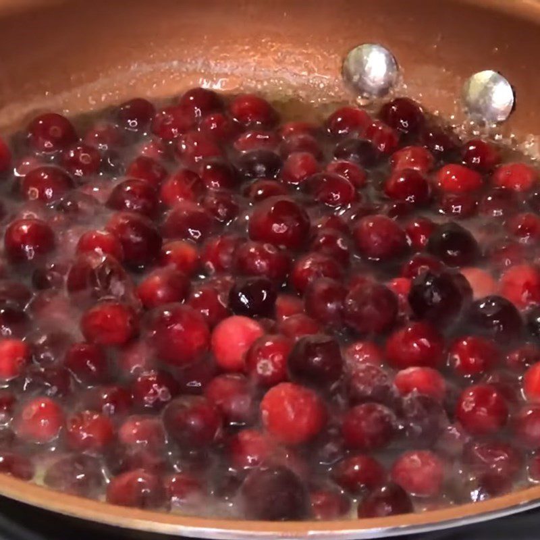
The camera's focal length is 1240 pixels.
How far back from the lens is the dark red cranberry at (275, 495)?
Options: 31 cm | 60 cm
31 cm
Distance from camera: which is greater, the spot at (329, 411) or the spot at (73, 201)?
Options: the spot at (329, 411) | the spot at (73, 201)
the spot at (73, 201)
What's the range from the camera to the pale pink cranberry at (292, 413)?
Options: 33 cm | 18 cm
33 cm
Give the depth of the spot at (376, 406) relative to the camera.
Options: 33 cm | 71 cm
33 cm
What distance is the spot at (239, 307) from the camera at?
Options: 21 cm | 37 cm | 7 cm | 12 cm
37 cm
